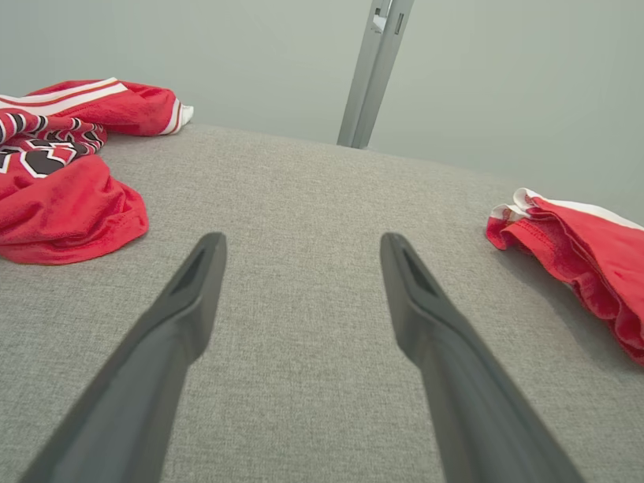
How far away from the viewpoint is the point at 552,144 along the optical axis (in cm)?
85.7

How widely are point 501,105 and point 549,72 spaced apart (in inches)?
3.94

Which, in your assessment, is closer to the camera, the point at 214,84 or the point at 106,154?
the point at 106,154

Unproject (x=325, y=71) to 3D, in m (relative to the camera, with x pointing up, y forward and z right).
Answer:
(0.321, 0.710, 0.008)

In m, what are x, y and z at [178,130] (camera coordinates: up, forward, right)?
(0.120, 0.397, -0.154)

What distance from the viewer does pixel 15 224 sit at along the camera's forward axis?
8.11 inches

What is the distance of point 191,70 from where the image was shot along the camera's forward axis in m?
0.68

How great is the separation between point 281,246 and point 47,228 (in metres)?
0.15

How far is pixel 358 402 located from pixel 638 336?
17.9cm

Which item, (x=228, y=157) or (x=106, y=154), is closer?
(x=106, y=154)

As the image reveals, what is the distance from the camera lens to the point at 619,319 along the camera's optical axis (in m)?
0.25

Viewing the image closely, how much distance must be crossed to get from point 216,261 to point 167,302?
0.69 inches

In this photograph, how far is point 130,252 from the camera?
239 millimetres

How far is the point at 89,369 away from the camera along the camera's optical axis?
18.1 centimetres

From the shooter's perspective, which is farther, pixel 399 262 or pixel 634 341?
pixel 634 341

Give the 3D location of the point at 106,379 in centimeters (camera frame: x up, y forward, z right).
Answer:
(-2.3, 6.1, -3.5)

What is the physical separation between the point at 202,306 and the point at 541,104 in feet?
2.98

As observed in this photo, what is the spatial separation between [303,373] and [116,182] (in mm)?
192

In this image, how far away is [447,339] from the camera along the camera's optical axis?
0.248ft

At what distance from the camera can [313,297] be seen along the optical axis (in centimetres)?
24.6

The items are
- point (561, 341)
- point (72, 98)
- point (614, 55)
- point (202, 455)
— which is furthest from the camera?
point (614, 55)

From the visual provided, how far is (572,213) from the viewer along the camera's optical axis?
0.996 ft

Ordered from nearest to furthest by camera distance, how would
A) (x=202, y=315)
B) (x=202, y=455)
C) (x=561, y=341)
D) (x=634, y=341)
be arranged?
(x=202, y=315) < (x=202, y=455) < (x=634, y=341) < (x=561, y=341)
